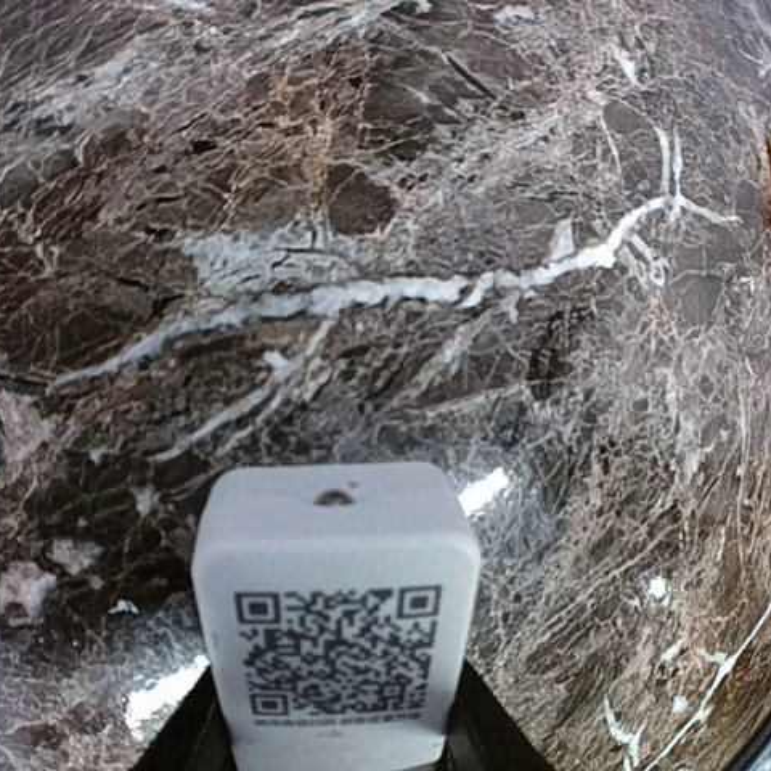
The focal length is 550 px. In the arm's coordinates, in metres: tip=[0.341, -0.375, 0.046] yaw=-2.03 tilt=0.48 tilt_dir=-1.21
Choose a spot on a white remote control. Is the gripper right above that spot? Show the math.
White remote control: pixel (336, 571)
Spot straight below the gripper: (339, 679)
Offset right in the picture ≈ -0.008 m
Offset up in the picture ≈ 0.035 m
Picture right, in the arm's axes = (cos(yaw), sin(yaw)) = (cos(-2.03), sin(-2.03)) = (-0.443, -0.896)
Picture up, in the arm's axes = (-sin(yaw), cos(yaw)) = (0.896, -0.443)
Move = offset right × picture right + offset up × picture up = -0.008 × (-0.443, -0.896) + 0.035 × (0.896, -0.443) = (0.035, -0.008) m
Goal = tip + move = (0.341, -0.375) + (0.035, -0.008) = (0.376, -0.383) m
Length of the move = √(0.035² + (-0.008)²) = 0.036 m
Lined up (within 0.02 m)? 0.036 ≥ 0.02, so no
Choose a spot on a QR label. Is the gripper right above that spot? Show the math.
QR label: pixel (333, 657)
Spot straight below the gripper: (339, 679)
Offset right in the picture ≈ -0.008 m
Offset up in the picture ≈ 0.021 m
Picture right, in the arm's axes = (cos(yaw), sin(yaw)) = (cos(-2.03), sin(-2.03)) = (-0.443, -0.896)
Picture up, in the arm's axes = (-sin(yaw), cos(yaw)) = (0.896, -0.443)
Move = offset right × picture right + offset up × picture up = -0.008 × (-0.443, -0.896) + 0.021 × (0.896, -0.443) = (0.022, -0.002) m
Goal = tip + move = (0.341, -0.375) + (0.022, -0.002) = (0.363, -0.377) m
Length of the move = √(0.022² + (-0.002)²) = 0.022 m
Lined up (within 0.02 m)? 0.022 ≥ 0.02, so no
